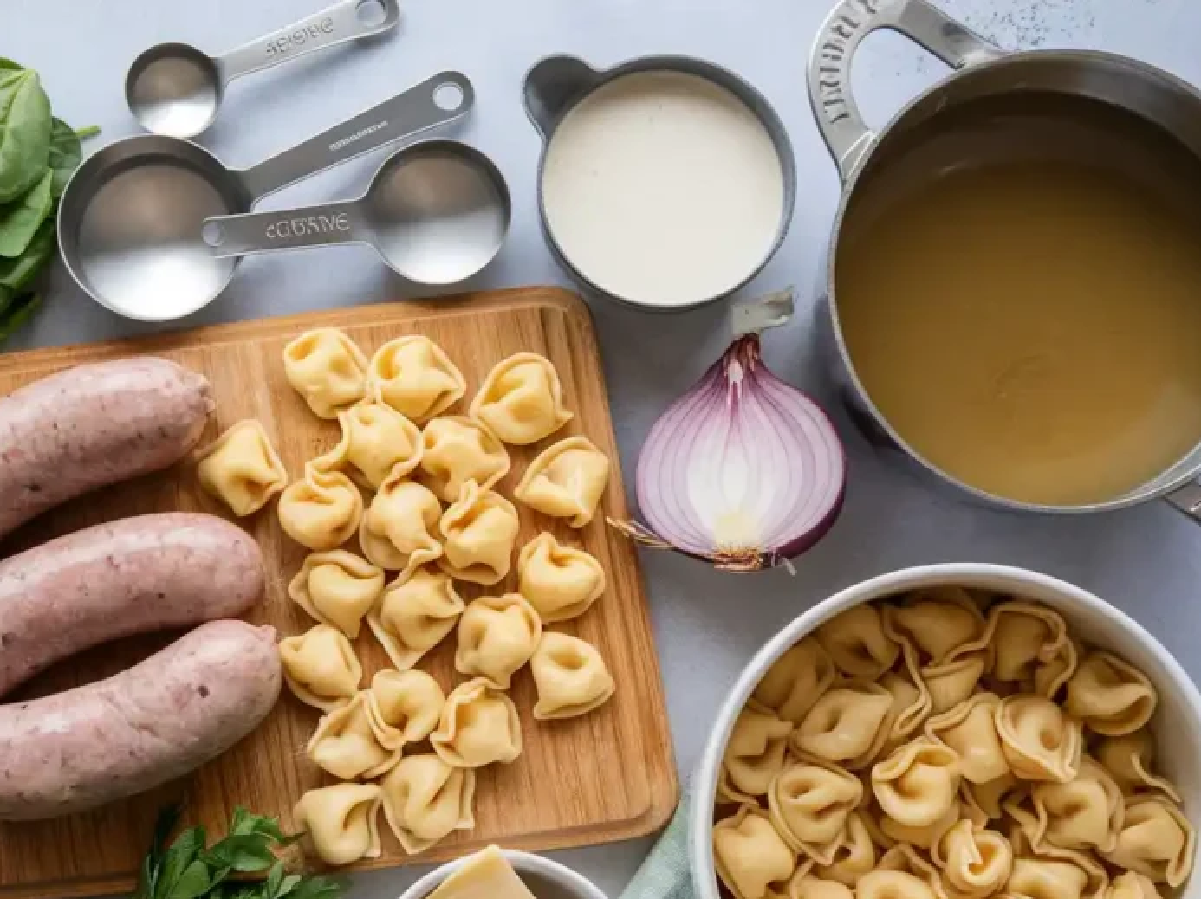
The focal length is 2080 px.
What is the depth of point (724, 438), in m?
0.696
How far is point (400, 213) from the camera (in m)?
0.721
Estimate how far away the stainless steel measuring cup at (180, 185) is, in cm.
72.4
